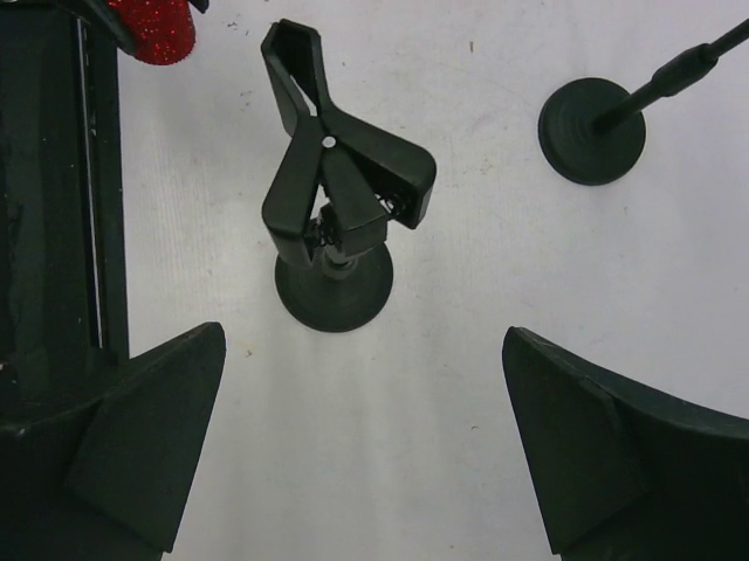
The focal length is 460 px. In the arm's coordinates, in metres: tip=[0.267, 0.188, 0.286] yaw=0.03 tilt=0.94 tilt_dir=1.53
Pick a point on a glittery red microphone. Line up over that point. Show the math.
Glittery red microphone: pixel (162, 26)
Going straight down, the gripper lands at: (336, 319)
Offset right in the image ≈ -0.094 m
Offset up in the image ≈ 0.147 m
Image right, in the arm's axes = (cos(yaw), sin(yaw)) = (cos(0.03), sin(0.03)) = (1.000, 0.030)
Image up, in the arm's axes = (-sin(yaw), cos(yaw)) = (-0.030, 1.000)
Move = offset right * image right + offset up * image up = -0.094 * (1.000, 0.030) + 0.147 * (-0.030, 1.000) = (-0.098, 0.144) m
Target = tip + move = (0.267, 0.188) + (-0.098, 0.144) = (0.169, 0.332) m
Length of the move = sqrt((-0.098)^2 + 0.144^2) = 0.174 m
Lined up already (within 0.02 m)? 0.174 >= 0.02, so no
